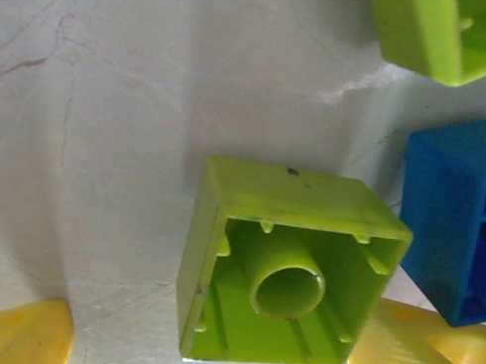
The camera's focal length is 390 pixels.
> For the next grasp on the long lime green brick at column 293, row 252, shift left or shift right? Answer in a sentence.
Measured against the claw, the long lime green brick at column 293, row 252 lies right.
